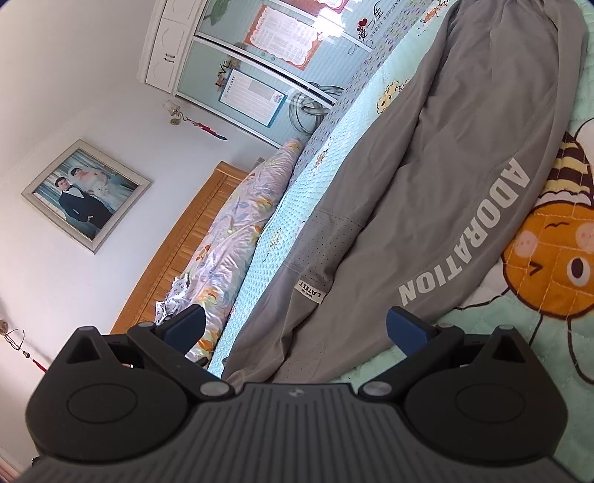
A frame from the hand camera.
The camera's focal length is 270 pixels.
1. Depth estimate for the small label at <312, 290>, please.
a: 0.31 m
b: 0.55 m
a
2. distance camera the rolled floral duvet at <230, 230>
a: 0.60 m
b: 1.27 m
b
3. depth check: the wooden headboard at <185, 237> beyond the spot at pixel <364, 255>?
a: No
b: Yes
b
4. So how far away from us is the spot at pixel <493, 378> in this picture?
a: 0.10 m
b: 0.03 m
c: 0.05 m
c
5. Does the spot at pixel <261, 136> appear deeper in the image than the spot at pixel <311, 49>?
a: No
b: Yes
b
